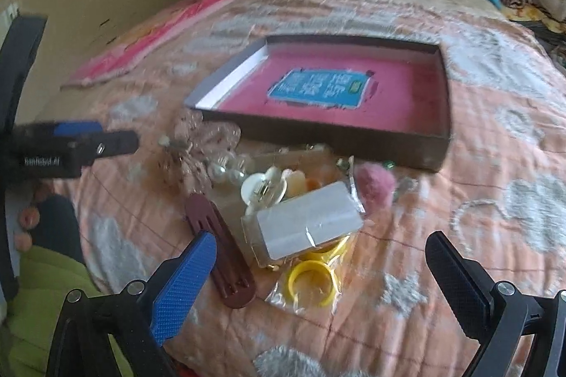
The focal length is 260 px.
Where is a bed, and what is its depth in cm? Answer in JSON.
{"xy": [512, 155], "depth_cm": 22.6}
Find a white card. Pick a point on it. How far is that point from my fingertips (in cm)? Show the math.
Where the fingertips would meet: pixel (323, 232), depth ≈ 12.9 cm
White card: pixel (307, 222), depth ≈ 17.6 cm
Forward = object depth - fingertip depth = 17.6 - 12.9 = 4.7 cm
Right of the fingertips ≈ -1.1 cm
Down from the fingertips ≈ 0.6 cm
Total distance = √(forward² + right² + down²) = √(4.7² + (-1.1)² + 0.6²) = 4.9 cm
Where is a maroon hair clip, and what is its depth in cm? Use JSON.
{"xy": [223, 251], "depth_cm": 19.4}
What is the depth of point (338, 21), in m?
0.522
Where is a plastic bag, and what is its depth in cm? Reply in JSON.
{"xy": [310, 277], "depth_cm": 17.4}
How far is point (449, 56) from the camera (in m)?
0.387
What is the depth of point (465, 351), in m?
0.125
